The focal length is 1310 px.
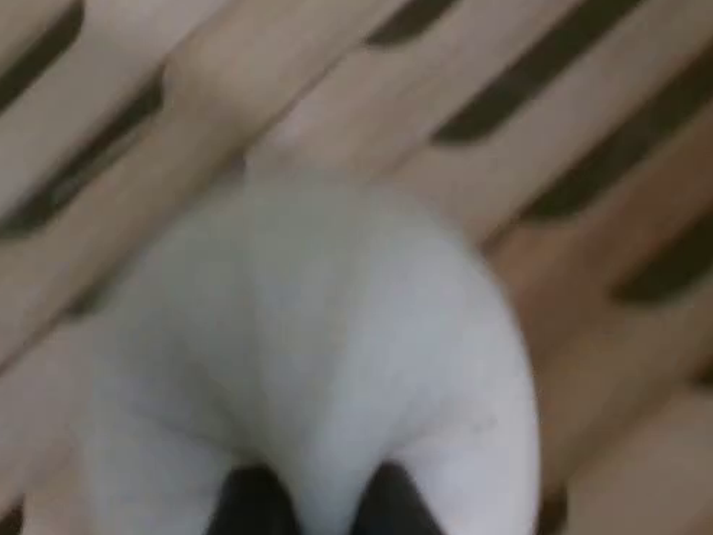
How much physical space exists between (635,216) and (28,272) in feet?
0.24

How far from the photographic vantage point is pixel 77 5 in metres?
0.16

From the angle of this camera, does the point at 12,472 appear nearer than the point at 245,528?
No

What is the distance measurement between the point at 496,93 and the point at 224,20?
0.03 metres

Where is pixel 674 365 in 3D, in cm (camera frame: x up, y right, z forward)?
(-1.2, 3.8, 16.3)

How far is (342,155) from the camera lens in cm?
15.9

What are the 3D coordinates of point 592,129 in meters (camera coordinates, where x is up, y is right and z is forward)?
(0.016, 0.028, 0.157)

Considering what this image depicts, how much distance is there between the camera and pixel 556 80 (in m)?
0.16

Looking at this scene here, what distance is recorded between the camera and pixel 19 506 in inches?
6.61

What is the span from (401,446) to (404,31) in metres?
0.06

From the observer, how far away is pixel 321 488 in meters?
0.11

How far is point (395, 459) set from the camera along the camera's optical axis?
0.390 feet

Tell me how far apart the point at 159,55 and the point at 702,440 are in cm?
8.1

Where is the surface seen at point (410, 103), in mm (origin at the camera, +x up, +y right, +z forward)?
(20, 6, 157)

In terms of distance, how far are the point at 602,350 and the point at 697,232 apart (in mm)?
18

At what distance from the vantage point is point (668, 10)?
0.16m

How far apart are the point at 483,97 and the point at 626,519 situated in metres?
0.06

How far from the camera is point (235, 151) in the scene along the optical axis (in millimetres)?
161

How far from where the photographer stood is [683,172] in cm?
16.1
